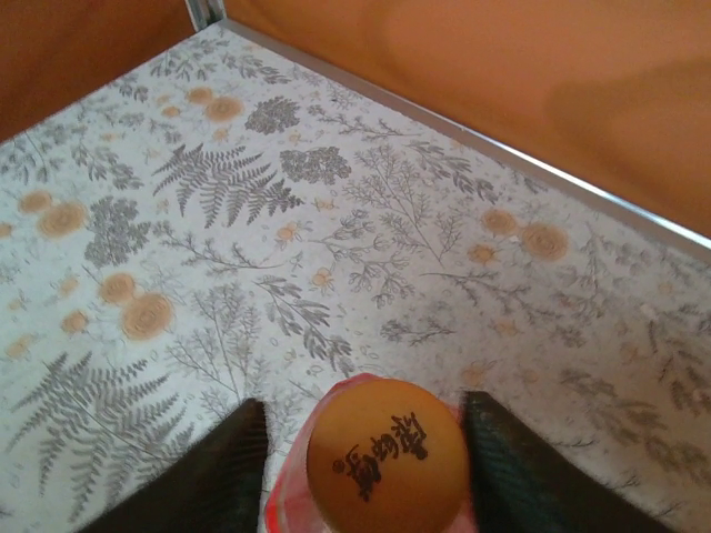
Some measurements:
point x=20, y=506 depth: 11 inches
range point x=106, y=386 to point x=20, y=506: 3 inches
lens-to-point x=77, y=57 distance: 21 inches
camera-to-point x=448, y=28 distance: 16 inches
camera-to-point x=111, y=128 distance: 18 inches
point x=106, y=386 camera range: 12 inches
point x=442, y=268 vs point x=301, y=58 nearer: point x=442, y=268
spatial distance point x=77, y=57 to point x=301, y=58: 11 inches
